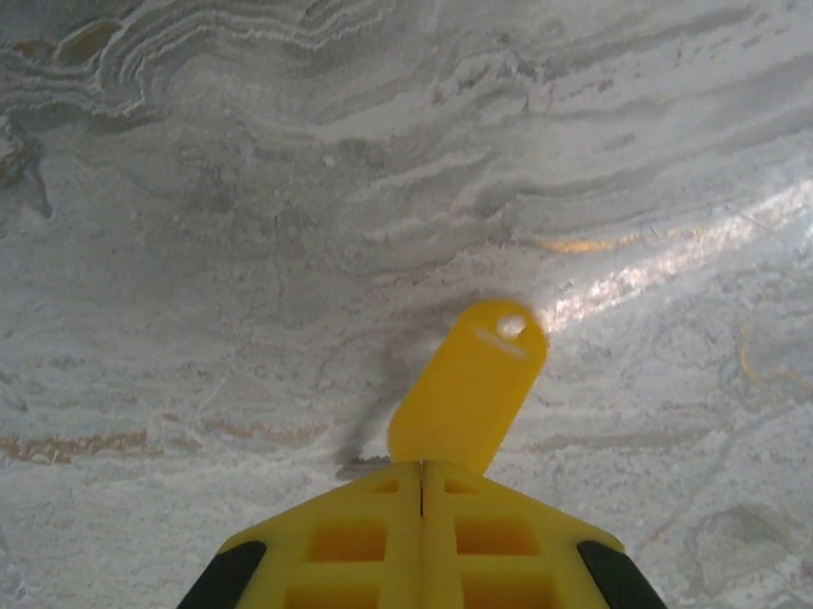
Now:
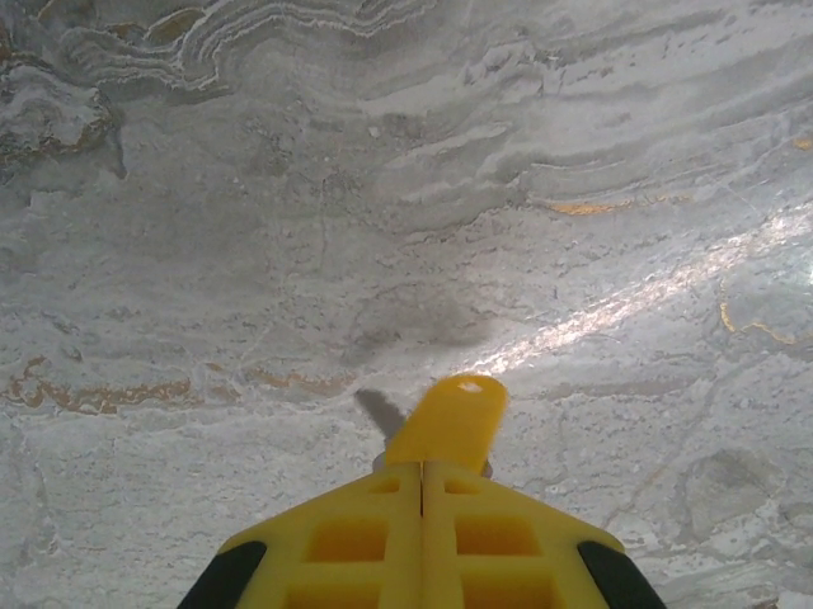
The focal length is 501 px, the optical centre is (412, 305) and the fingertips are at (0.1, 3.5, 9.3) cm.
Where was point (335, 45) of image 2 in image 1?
[278, 60]
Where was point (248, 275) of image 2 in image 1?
[199, 322]
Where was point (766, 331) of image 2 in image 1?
[793, 380]
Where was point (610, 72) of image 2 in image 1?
[610, 86]
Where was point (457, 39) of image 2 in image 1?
[423, 50]
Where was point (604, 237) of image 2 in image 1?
[603, 277]
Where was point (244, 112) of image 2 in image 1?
[178, 140]
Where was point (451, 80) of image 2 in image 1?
[418, 99]
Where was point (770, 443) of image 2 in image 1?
[794, 498]
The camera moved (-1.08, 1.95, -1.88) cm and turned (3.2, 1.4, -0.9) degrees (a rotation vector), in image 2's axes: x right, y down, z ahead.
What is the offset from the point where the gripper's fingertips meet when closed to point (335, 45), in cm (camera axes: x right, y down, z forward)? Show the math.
In image 1: (278, 60)
Lens distortion: small
With the camera's turn undone = (278, 60) rotated by (-3.2, -1.4, 0.9) degrees = (272, 90)
Parallax in x = 272 - 335 = -63 px
Pixels from centre = 272 - 412 = -140 px
Depth = (focal length * move right - pixels from centre * move ahead) / parallax = (501 * (-1.08) - (-140) * (-1.88)) / (-63) = (-541.08 - 263.2) / (-63) = -804.28 / (-63) = 12.8 cm
Right of the camera = (x - centre x) * depth / focal length = (335 - 412) * 12.8 / 501 = -2.0 cm
Down from the camera = (y - centre y) * depth / focal length = (45 - 305) * 12.8 / 501 = -6.6 cm
From the fingertips = (right, down, depth) - fingertips = (-2.0, -6.6, 12.8) - (0.1, 3.5, 9.3) = (-2.1, -10.1, 3.5) cm
Would closing now pinch that exact spot? no
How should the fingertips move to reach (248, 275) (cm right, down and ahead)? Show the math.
In image 1: (199, 322)
Lens distortion: small
With the camera's turn undone = (199, 322) rotated by (-3.2, -1.4, 0.9) degrees = (183, 347)
Parallax in y = 347 - 275 = 72 px
Pixels from centre = 347 - 305 = 42 px
Depth = (focal length * move down - pixels from centre * move ahead) / parallax = (501 * 1.95 - 42 * (-1.88)) / 72 = (976.95 - (-78.96)) / 72 = 1055.91 / 72 = 14.7 cm
Right of the camera = (x - centre x) * depth / focal length = (248 - 412) * 14.7 / 501 = -4.8 cm
Down from the camera = (y - centre y) * depth / focal length = (275 - 305) * 14.7 / 501 = -0.9 cm
From the fingertips = (right, down, depth) - fingertips = (-4.8, -0.9, 14.7) - (0.1, 3.5, 9.3) = (-4.9, -4.4, 5.4) cm
Would closing now pinch that exact spot? no
